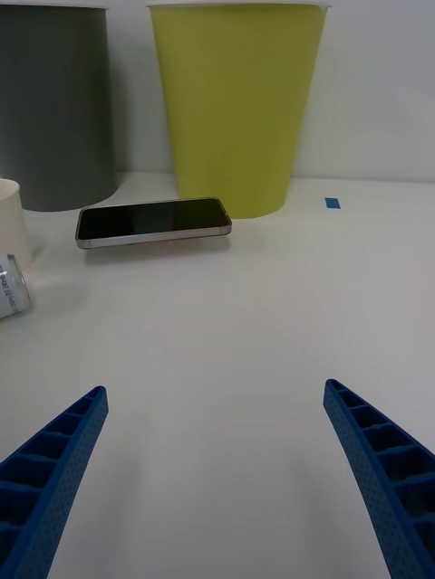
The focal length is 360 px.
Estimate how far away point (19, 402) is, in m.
0.244
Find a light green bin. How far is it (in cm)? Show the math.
Location: (238, 103)
Edge pixels: (238, 5), (242, 218)
Span in pixels = √((242 - 238)² + (218 - 5)²) = 213 px
Real span ≈ 22.5 cm
Depth = focal length · real span / span in pixels = 360 · 22.5 / 213 = 38.0 cm
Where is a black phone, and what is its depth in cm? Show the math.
Location: (152, 220)
Edge pixels: (76, 230), (226, 214)
Span in pixels = √((226 - 76)² + (230 - 214)²) = 151 px
Real span ≈ 16.1 cm
Depth = focal length · real span / span in pixels = 360 · 16.1 / 151 = 38.4 cm
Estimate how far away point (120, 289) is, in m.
0.348
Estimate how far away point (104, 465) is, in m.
0.209
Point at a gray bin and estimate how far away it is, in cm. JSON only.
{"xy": [53, 103], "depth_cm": 41.6}
